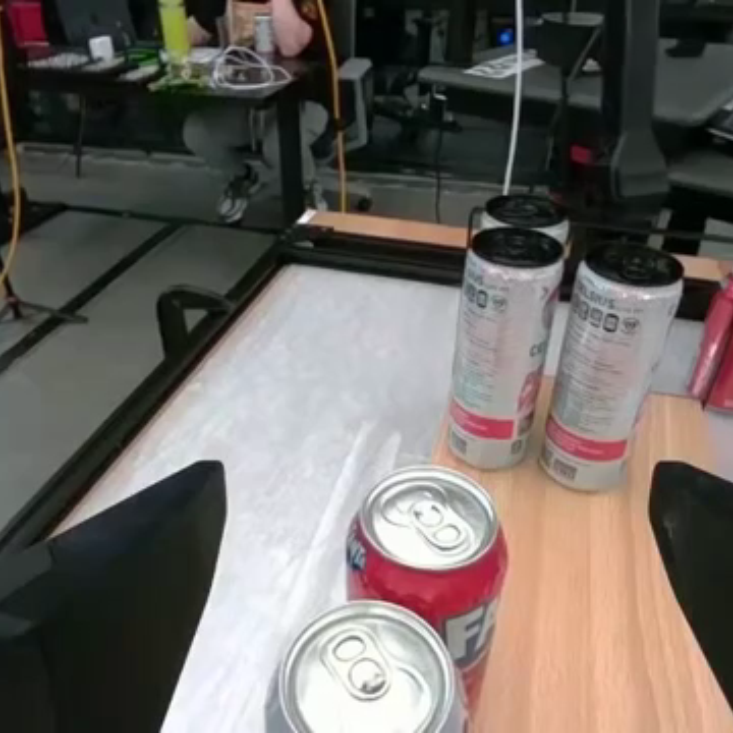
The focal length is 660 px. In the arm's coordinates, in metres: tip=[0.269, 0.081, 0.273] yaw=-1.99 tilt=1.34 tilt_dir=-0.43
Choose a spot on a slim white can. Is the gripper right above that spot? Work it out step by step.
Slim white can: at (626, 296)
Spot straight below the gripper: below the image
Offset right in the image ≈ 0.126 m
Offset up in the image ≈ 0.235 m
Image right, in the arm's axes = (cos(yaw), sin(yaw)) = (cos(-1.99), sin(-1.99)) = (-0.407, -0.913)
Image up, in the arm's axes = (-sin(yaw), cos(yaw)) = (0.913, -0.407)
Move = offset right × image right + offset up × image up = 0.126 × (-0.407, -0.913) + 0.235 × (0.913, -0.407) = (0.163, -0.211) m
New position = tip + move = (0.269, 0.081) + (0.163, -0.211) = (0.432, -0.130) m
Distance to move = √(0.163² + (-0.211)²) = 0.267 m
Lined up (within 0.02 m)? 0.267 ≥ 0.02, so no
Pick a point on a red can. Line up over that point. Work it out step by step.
Red can: at (428, 546)
Spot straight below the gripper: below the image
Offset right in the image ≈ 0.013 m
Offset up in the image ≈ 0.090 m
Image right, in the arm's axes = (cos(yaw), sin(yaw)) = (cos(-1.99), sin(-1.99)) = (-0.407, -0.913)
Image up, in the arm's axes = (-sin(yaw), cos(yaw)) = (0.913, -0.407)
Move = offset right × image right + offset up × image up = 0.013 × (-0.407, -0.913) + 0.090 × (0.913, -0.407) = (0.077, -0.048) m
New position = tip + move = (0.269, 0.081) + (0.077, -0.048) = (0.346, 0.033) m
Distance to move = √(0.077² + (-0.048)²) = 0.091 m
Lined up already (within 0.02 m)? 0.091 ≥ 0.02, so no
